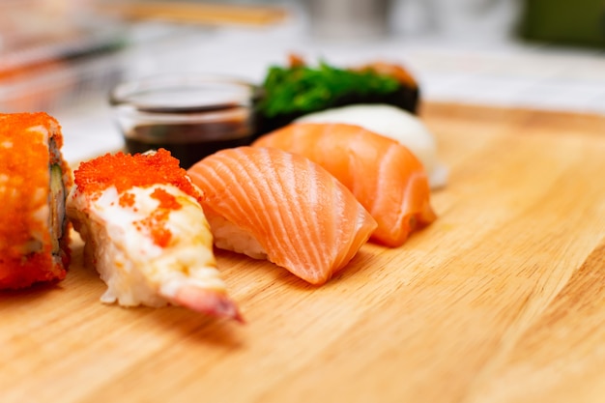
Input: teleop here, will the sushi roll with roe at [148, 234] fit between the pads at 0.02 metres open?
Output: no
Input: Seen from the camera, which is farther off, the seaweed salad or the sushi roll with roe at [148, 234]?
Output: seaweed salad
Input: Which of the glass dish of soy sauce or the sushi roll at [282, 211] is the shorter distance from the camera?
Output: sushi roll
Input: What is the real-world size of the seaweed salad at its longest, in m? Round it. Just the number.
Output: 0.07
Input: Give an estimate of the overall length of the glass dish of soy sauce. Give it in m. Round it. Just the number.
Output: 0.05
